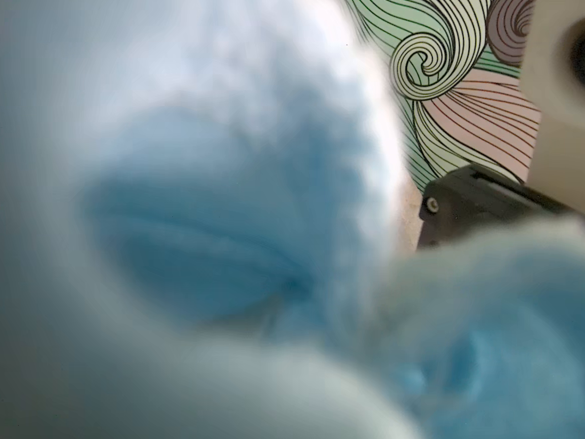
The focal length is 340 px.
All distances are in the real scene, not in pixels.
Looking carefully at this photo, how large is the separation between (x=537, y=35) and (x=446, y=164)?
68.0 cm

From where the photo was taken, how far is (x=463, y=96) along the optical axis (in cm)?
64.6

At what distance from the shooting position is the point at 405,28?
0.627 m

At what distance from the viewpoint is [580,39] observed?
0.081 m

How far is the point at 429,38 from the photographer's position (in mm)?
622

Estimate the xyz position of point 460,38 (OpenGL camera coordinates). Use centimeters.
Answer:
(27.6, 28.3, -60.5)

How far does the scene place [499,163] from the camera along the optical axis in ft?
2.218

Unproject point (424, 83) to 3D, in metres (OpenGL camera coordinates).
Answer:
(0.238, 0.235, -0.659)

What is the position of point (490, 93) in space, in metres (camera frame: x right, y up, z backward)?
(0.334, 0.203, -0.627)

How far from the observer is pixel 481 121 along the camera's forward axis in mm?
653

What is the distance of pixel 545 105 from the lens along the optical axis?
0.093 meters

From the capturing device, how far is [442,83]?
2.126 feet

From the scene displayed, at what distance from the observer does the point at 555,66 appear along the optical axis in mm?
87
